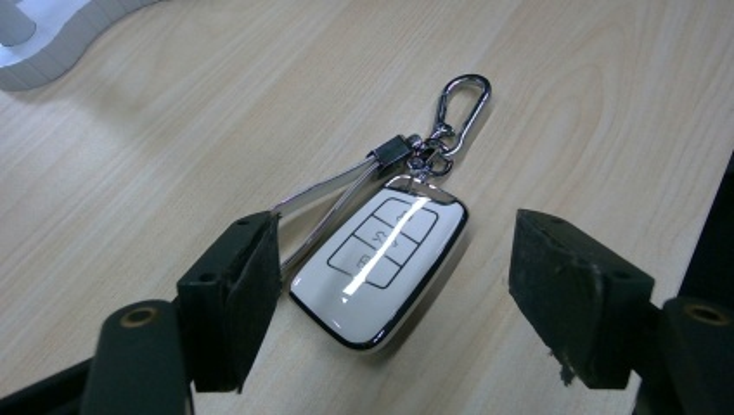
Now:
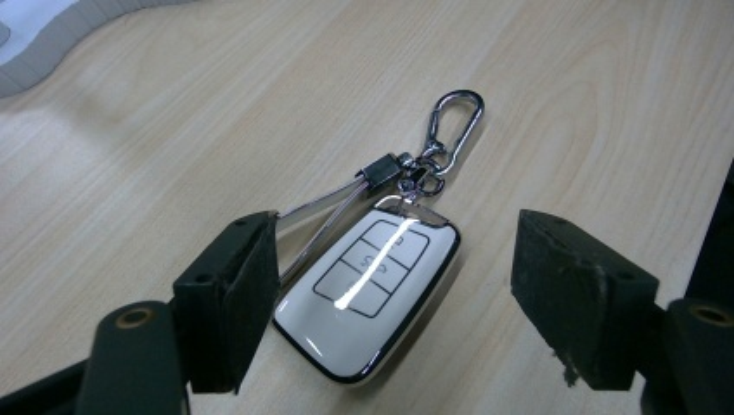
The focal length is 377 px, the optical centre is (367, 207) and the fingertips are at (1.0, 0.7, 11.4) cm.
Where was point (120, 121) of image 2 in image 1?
[141, 109]
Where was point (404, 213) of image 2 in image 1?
[414, 192]
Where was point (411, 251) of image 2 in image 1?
[420, 227]
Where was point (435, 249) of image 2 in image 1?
[443, 225]
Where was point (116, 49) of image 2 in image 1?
[136, 41]
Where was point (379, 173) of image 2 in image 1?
[390, 154]
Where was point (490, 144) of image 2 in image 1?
[497, 126]
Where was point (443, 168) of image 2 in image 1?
[451, 149]
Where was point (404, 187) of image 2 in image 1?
[413, 166]
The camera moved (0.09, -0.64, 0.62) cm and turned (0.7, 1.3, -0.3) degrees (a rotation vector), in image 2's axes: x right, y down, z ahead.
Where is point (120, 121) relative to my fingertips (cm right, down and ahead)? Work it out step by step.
In image 1: (141, 109)
Lens distortion: small
Corrected for the turn = (141, 109) rotated by (-0.7, -1.3, 0.3) degrees = (130, 111)
Shift in x = 130 − 120 = 10 px
Pixels from centre = 130 − 367 = -237 px
Depth = (focal length × move right − pixels from centre × move ahead) ÷ shift = (377 × 0.09 − (-237) × 0.62) ÷ 10 = (33.93 − (-146.94)) ÷ 10 = 180.87 ÷ 10 = 18.1 cm
Right of the camera ≈ -12.0 cm
Down from the camera ≈ -4.2 cm
From the fingertips = (right, down, depth) − fingertips = (-12.0, -4.2, 18.1) − (1.0, 0.7, 11.4) = (-13.0, -4.9, 6.7) cm
Between the fingers? no
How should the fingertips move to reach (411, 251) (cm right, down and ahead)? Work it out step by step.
In image 1: (420, 227)
Lens distortion: small
Corrected for the turn = (420, 227) rotated by (-0.7, -1.3, 0.3) degrees = (411, 232)
Shift in y = 232 − 251 = -19 px
Pixels from centre = 232 − 207 = 25 px
Depth = (focal length × move down − pixels from centre × move ahead) ÷ shift = (377 × (-0.64) − 25 × 0.62) ÷ (-19) = (-241.28 − 15.5) ÷ (-19) = -256.78 ÷ (-19) = 13.5 cm
Right of the camera = (x − centre x) × depth ÷ focal length = (411 − 367) × 13.5 ÷ 377 = 1.6 cm
Down from the camera = (y − centre y) × depth ÷ focal length = (251 − 207) × 13.5 ÷ 377 = 1.6 cm
From the fingertips = (right, down, depth) − fingertips = (1.6, 1.6, 13.5) − (1.0, 0.7, 11.4) = (0.6, 0.9, 2.1) cm
Between the fingers? no
